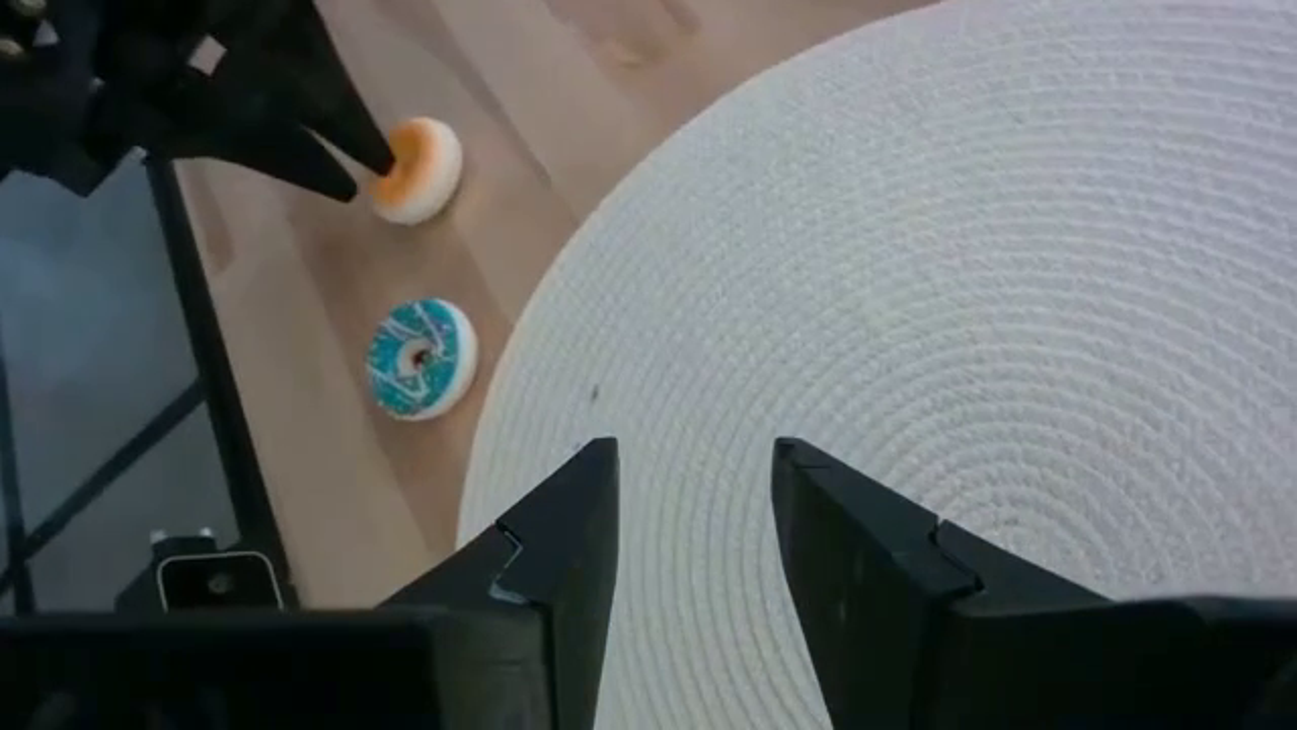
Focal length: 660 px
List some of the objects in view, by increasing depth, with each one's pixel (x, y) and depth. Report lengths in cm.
white woven round placemat: [1028, 270], 19.4 cm
blue toy donut: [422, 357], 25.8 cm

